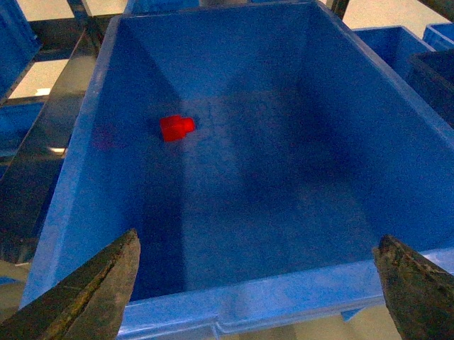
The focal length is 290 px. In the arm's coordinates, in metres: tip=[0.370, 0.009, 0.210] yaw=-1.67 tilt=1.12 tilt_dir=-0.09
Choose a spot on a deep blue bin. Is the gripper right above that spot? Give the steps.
Deep blue bin: at (283, 297)
Spot straight below the gripper: (250, 289)
Offset right in the image ~ 0.019 m
Offset up in the image ~ -0.005 m
Image right, in the arm's axes = (cos(yaw), sin(yaw)) = (cos(-1.67), sin(-1.67)) = (-0.099, -0.995)
Image up, in the arm's axes = (-sin(yaw), cos(yaw)) = (0.995, -0.099)
Move = offset right * image right + offset up * image up = 0.019 * (-0.099, -0.995) + (-0.005) * (0.995, -0.099) = (-0.007, -0.018) m
New position = tip + move = (0.370, 0.009) + (-0.007, -0.018) = (0.363, -0.009) m
Distance to move = sqrt((-0.007)**2 + (-0.018)**2) = 0.019 m
Lined up (within 0.02 m)? 0.019 < 0.02, so yes
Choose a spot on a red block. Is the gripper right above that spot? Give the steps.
Red block: at (176, 128)
Spot straight below the gripper: (250, 289)
Offset right in the image ~ -0.118 m
Offset up in the image ~ 0.309 m
Image right, in the arm's axes = (cos(yaw), sin(yaw)) = (cos(-1.67), sin(-1.67)) = (-0.099, -0.995)
Image up, in the arm's axes = (-sin(yaw), cos(yaw)) = (0.995, -0.099)
Move = offset right * image right + offset up * image up = -0.118 * (-0.099, -0.995) + 0.309 * (0.995, -0.099) = (0.319, 0.087) m
New position = tip + move = (0.370, 0.009) + (0.319, 0.087) = (0.689, 0.096) m
Distance to move = sqrt(0.319**2 + 0.087**2) = 0.331 m
Lined up (within 0.02 m)? 0.331 >= 0.02, so no
